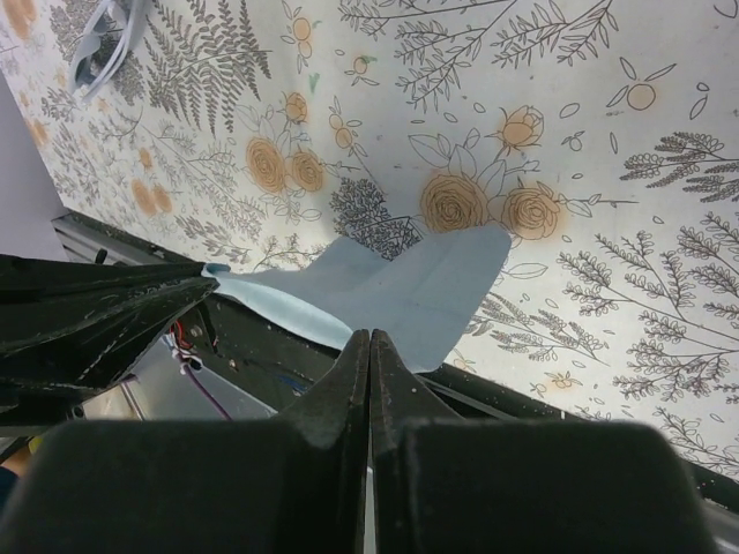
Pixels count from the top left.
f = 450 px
How far does the spot at pixel column 316, row 164 lie from the point of view of this shot?
(1) 18.9 inches
(2) 11.2 inches
Answer: 2
Which is farther from the spot the photo was taken from, the spot at pixel column 691, row 50 or the spot at pixel column 68, row 285?
(1) the spot at pixel column 68, row 285
(2) the spot at pixel column 691, row 50
Answer: 1
If you stretched a string from the spot at pixel column 722, row 83 straight to the spot at pixel column 316, row 164, how long would it be?
(1) 8.0 inches
(2) 1.4 inches
(3) 2.5 inches
(4) 4.5 inches
Answer: 1
Estimate the camera's range to the spot at pixel column 330, row 233.
(1) 12.1 inches
(2) 6.1 inches
Answer: 1
How far does the spot at pixel column 691, row 50 sit from the spot at pixel column 330, row 233?
(1) 8.4 inches
(2) 4.2 inches
Answer: 1
What distance is the spot at pixel column 583, row 306 from the camera at?
(1) 3.9 inches
(2) 18.8 inches
(3) 8.6 inches
(4) 1.8 inches
Answer: 3
At what distance from the camera does the spot at pixel column 183, row 404 appear?
(1) 27.2 inches
(2) 13.5 inches
Answer: 1
